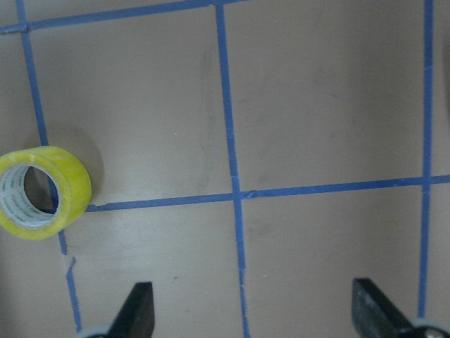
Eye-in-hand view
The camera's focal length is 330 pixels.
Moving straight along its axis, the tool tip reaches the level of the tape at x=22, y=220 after 248mm.
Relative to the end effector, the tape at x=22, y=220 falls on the left.
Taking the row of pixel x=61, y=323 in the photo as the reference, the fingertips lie above it.
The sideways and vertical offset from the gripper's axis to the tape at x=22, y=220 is 270mm left and 29mm down.
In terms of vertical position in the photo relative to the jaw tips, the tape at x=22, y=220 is further up.
